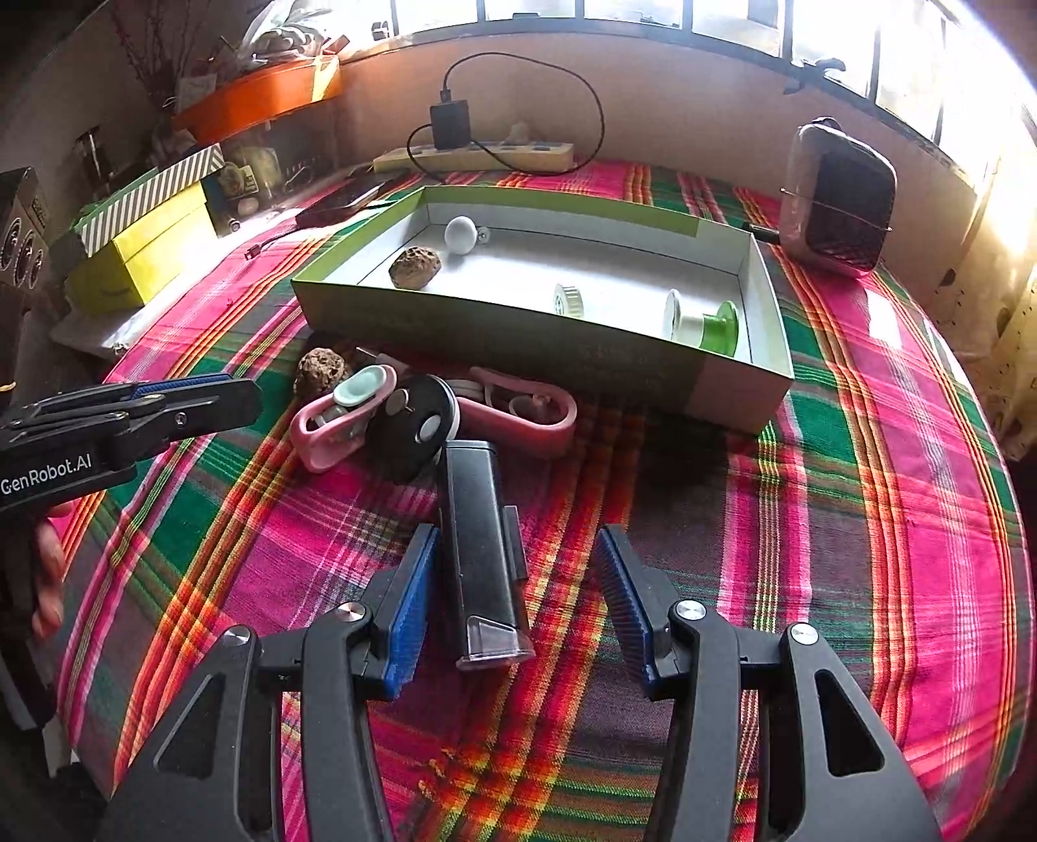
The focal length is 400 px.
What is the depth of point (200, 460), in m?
0.153
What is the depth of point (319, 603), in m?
0.115
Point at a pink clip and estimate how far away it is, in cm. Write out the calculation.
Position in the image: (484, 422)
Endpoints: (507, 445), (527, 380)
Size in pixels = √((527 - 507)² + (445 - 380)²) = 68 px
Actual size ≈ 2.6 cm
Depth = focal length × actual size / size in pixels = 400 × 2.6 / 68 = 15.3 cm
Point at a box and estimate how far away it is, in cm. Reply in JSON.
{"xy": [487, 308], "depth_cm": 15.2}
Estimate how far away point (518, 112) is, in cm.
42.6
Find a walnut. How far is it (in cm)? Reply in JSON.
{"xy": [415, 267], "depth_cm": 20.1}
